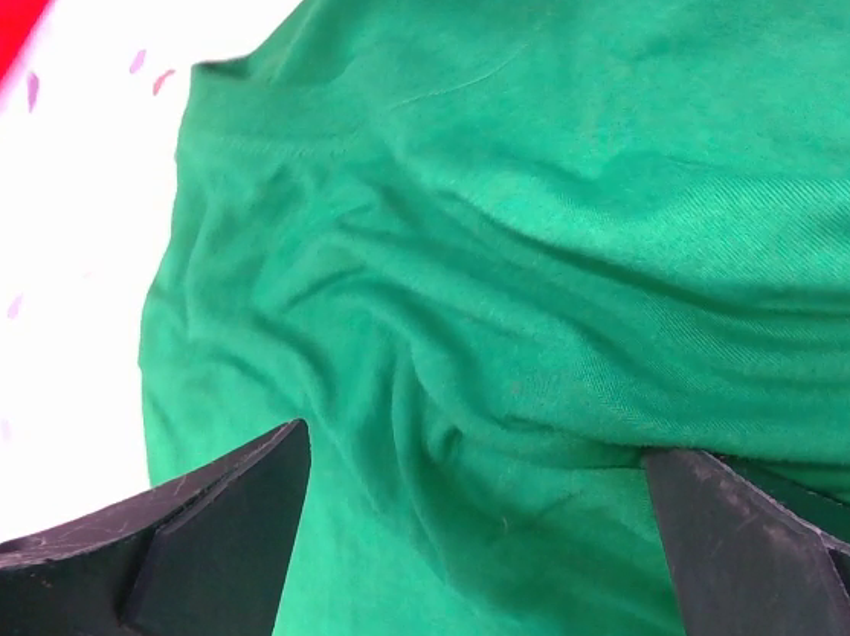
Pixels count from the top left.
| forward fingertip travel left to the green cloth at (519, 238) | 48 mm |
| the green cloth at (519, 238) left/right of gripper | Right |
